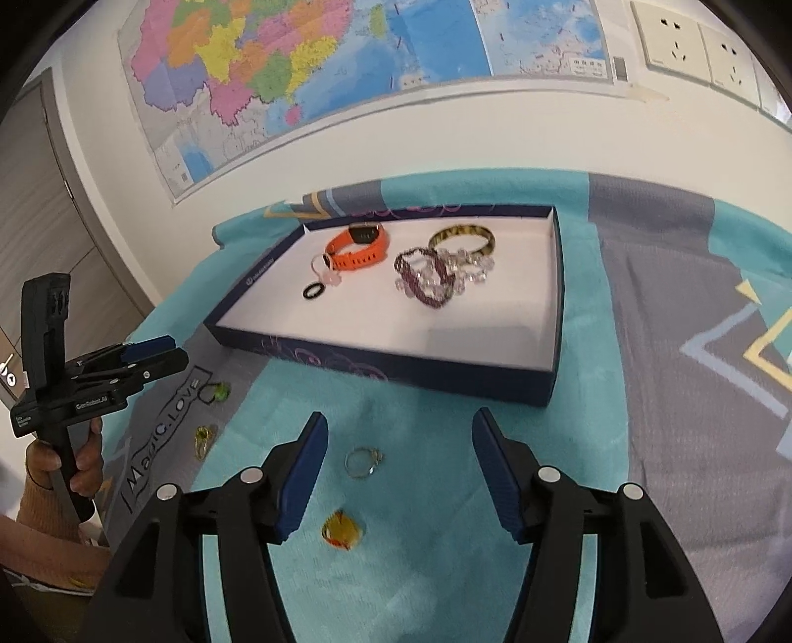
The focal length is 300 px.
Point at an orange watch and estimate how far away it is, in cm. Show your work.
Location: (364, 255)
Opposite edges: (325, 254), (388, 238)
Span in the image = sqrt((388 - 325)**2 + (254 - 238)**2) = 65 px
Actual span ~ 6.5 cm
Distance = focal length * actual span / span in the image = 300 * 6.5 / 65 = 30.0 cm
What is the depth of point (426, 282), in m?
0.24
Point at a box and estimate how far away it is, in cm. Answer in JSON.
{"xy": [493, 342], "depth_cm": 18.4}
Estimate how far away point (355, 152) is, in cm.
35.1
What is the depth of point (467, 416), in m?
0.15
